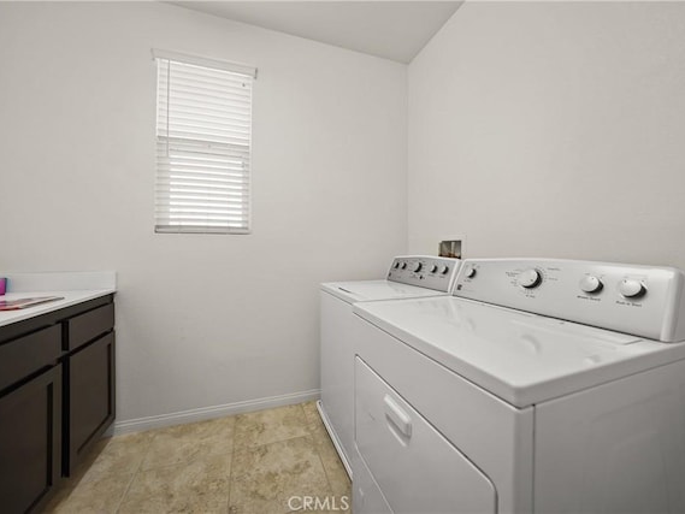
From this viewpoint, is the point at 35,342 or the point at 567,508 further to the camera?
the point at 35,342

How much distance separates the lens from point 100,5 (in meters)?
1.50

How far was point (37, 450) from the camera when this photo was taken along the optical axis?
0.96 metres

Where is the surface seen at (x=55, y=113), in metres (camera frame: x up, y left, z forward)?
(0.76, 1.52, 1.44)

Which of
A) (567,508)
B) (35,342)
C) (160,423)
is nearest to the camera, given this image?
(567,508)

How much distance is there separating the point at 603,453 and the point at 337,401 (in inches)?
43.6

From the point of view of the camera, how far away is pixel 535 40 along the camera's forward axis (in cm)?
119

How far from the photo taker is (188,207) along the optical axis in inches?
65.2

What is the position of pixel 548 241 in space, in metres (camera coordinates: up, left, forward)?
(0.07, -0.86, 1.14)

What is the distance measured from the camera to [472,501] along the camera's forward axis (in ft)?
1.61

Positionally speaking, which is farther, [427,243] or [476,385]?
[427,243]

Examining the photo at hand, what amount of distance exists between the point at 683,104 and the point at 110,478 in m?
2.55

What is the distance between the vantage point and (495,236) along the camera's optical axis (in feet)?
4.55

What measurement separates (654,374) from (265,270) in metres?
1.71

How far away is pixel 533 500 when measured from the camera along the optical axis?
0.43 meters

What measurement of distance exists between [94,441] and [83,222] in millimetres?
1108

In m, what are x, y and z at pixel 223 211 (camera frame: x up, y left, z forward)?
(0.29, 0.75, 1.72)

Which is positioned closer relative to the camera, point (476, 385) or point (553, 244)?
point (476, 385)

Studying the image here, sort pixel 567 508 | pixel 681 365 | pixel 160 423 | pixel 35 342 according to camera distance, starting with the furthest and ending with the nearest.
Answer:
pixel 160 423 → pixel 35 342 → pixel 681 365 → pixel 567 508

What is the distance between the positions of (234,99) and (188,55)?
0.32 meters

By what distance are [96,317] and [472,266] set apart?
1.80 metres

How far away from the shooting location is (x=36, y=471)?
0.96 metres

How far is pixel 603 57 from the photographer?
95 cm
